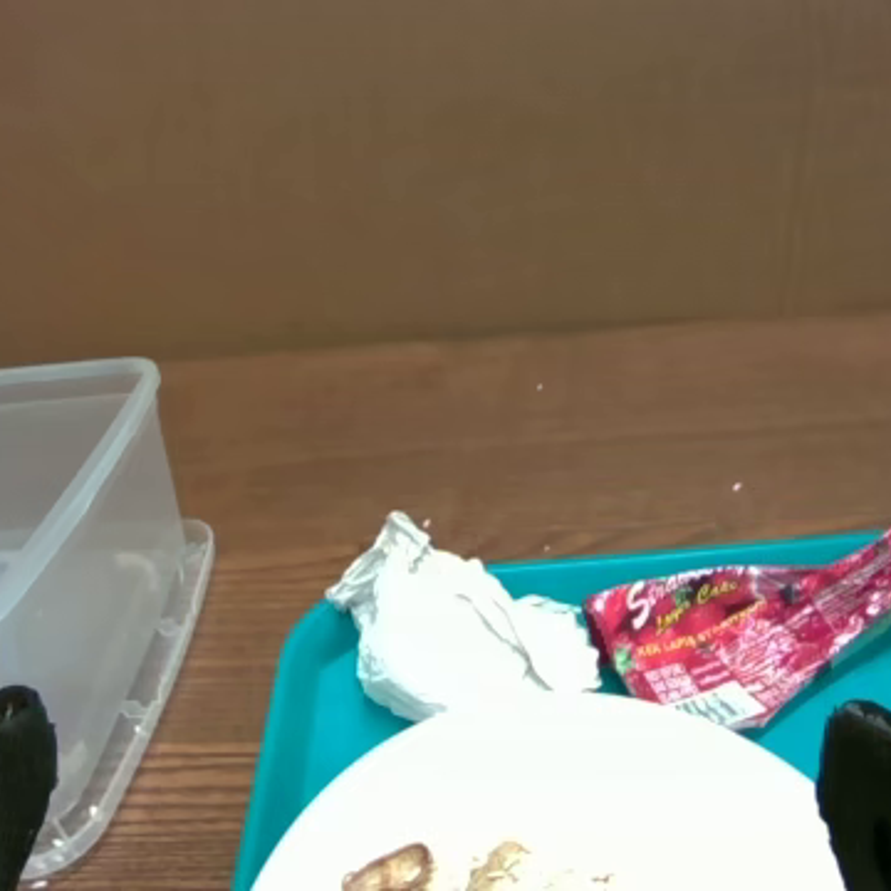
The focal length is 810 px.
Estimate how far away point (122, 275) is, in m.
0.617
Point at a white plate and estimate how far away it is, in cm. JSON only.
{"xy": [600, 778], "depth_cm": 25.6}
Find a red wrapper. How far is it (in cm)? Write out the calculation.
Location: (721, 639)
Edge pixels: (754, 567), (786, 702)
Size in the image = √((786 − 754)² + (702 − 567)²) = 139 px
Physical size ≈ 5.1 cm
Depth = focal length × physical size ÷ size in the image = 810 × 5.1 ÷ 139 = 29.7 cm
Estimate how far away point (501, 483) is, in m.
0.441
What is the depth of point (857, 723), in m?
0.088
